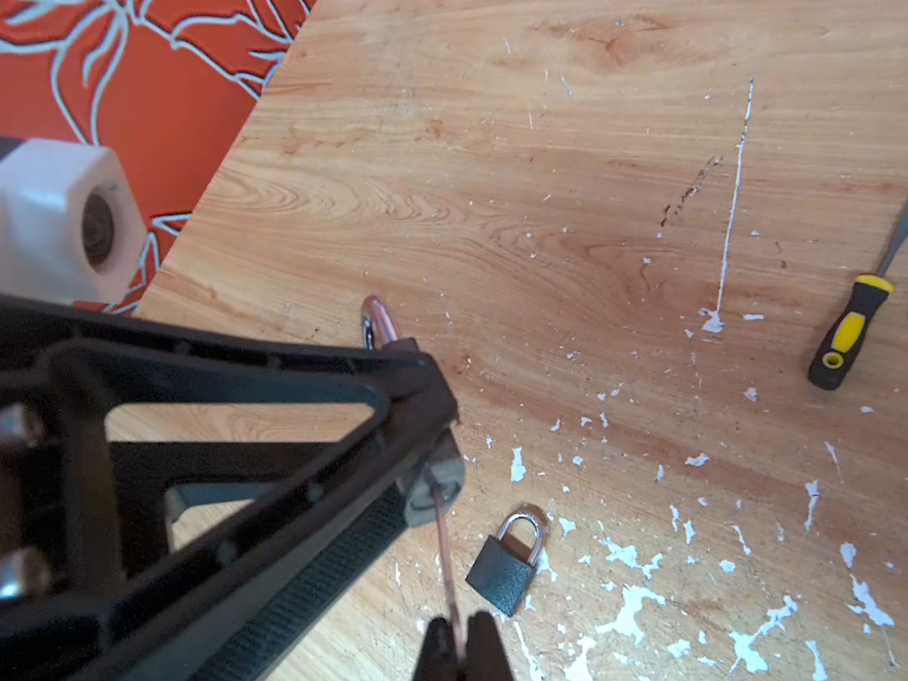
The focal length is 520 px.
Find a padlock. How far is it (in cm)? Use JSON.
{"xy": [498, 576], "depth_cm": 29.0}
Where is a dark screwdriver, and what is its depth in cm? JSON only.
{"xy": [837, 351], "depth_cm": 25.9}
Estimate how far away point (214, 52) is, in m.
0.631
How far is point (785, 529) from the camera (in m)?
0.253
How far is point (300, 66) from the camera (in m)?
0.624
